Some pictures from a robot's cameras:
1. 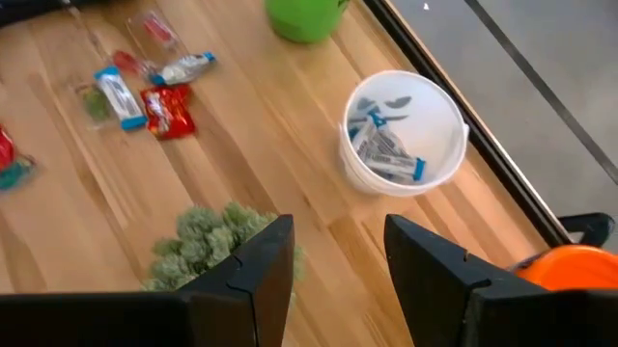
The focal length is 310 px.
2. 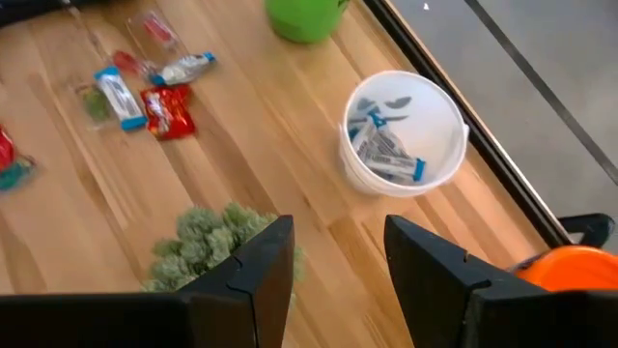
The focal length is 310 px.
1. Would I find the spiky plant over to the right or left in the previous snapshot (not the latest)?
left
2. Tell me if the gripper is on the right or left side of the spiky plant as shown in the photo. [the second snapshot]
right
